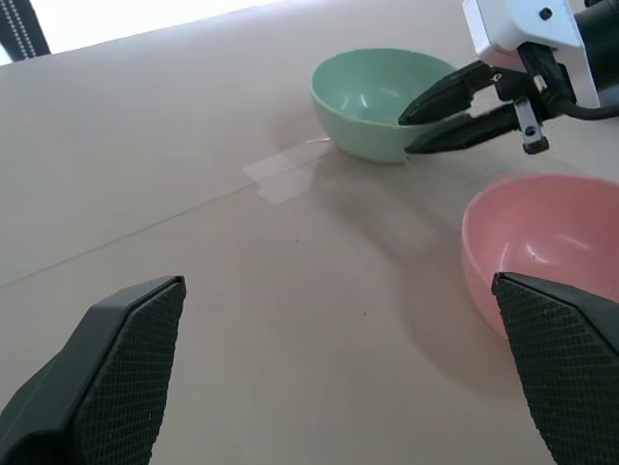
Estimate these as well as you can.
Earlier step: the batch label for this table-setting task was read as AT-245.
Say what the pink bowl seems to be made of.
Smooth, glossy plastic
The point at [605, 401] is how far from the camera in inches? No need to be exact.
3in
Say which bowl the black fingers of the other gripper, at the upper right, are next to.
The black fingers are next to the green bowl.
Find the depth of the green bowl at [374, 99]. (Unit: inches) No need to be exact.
17in
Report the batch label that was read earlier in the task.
The batch label read earlier was AT-245.
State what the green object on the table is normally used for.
Holding or serving food
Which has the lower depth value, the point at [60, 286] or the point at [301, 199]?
the point at [60, 286]
